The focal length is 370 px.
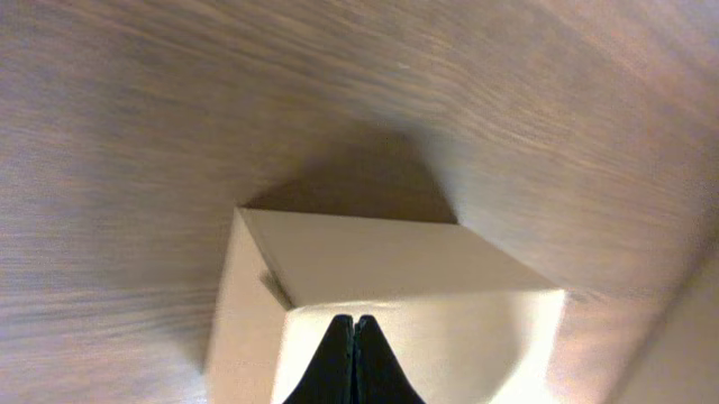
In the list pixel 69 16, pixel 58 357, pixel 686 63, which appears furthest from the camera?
pixel 686 63

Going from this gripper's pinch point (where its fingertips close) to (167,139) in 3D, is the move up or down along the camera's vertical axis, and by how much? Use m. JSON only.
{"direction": "up", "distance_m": 0.066}

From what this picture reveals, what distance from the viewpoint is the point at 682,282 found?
0.702 metres

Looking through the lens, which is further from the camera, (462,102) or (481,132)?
(481,132)

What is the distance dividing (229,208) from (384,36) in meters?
0.140

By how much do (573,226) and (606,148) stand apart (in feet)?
0.301

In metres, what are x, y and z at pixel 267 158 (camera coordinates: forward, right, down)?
(0.216, -0.055, -0.026)

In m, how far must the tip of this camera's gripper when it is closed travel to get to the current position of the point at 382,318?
0.070

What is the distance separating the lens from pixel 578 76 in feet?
1.044

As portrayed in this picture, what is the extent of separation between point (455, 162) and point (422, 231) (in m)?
0.063

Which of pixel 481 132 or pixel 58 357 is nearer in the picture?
pixel 58 357

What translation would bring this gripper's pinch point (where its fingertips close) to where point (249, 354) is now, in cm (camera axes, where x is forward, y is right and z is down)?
(8.1, -5.3, 4.0)

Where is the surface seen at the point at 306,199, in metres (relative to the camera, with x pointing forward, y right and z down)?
(0.239, -0.036, -0.002)

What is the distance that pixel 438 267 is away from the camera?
0.214m

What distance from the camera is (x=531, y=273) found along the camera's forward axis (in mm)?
248

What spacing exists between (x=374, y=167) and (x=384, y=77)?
0.060 metres

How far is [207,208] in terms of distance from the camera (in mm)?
211

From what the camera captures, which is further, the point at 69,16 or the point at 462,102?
the point at 462,102

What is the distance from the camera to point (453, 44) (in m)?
0.245

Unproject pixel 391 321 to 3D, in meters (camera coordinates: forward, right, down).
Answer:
(0.165, 0.014, 0.054)

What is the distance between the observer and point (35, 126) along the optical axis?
16.1cm

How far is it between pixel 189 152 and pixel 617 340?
77.6 cm

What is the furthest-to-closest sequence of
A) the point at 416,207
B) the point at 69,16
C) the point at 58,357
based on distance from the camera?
the point at 416,207 → the point at 58,357 → the point at 69,16

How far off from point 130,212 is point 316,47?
0.135 metres

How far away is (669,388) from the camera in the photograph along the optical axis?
76.0 centimetres

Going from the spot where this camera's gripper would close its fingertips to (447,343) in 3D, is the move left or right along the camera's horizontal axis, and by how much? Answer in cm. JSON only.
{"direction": "right", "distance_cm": 4.6}

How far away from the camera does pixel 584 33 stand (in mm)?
301
